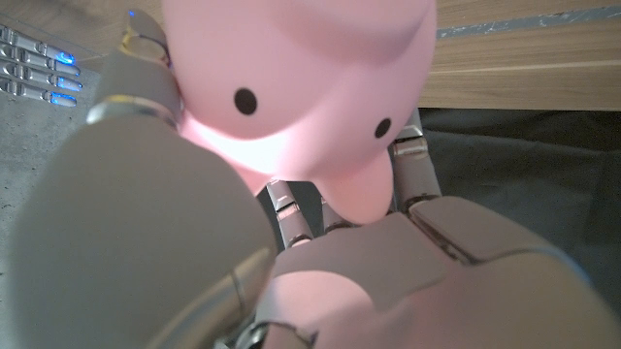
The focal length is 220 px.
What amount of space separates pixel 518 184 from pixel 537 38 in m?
0.274

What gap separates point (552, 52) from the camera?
26.1 centimetres

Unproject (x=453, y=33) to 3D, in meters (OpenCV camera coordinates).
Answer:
(0.179, -0.164, 0.261)

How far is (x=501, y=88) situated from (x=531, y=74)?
55 mm

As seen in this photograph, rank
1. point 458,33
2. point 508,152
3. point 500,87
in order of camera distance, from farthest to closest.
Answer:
point 508,152 > point 500,87 > point 458,33

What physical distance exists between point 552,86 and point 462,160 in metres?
0.168

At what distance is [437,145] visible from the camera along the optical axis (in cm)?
49.1

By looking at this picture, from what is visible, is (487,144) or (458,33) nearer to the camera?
(458,33)

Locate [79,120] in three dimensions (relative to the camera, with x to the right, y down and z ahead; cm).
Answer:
(-71.6, -17.3, 68.3)

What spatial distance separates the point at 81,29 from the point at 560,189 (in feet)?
2.972

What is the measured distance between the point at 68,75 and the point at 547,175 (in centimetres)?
83.7

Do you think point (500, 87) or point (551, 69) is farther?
point (500, 87)

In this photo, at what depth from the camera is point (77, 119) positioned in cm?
68.0

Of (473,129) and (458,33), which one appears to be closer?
(458,33)

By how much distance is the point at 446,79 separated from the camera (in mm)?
365

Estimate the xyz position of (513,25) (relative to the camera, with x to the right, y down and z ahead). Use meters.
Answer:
(0.225, -0.154, 0.234)

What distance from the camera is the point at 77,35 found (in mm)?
422

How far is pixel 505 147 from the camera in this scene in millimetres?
435

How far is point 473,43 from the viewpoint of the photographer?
10.65 inches

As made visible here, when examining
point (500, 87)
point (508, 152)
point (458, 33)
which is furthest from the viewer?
point (508, 152)

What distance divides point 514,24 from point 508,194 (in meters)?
0.310

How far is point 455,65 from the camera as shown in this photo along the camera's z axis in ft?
1.064

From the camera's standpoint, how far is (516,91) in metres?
0.364
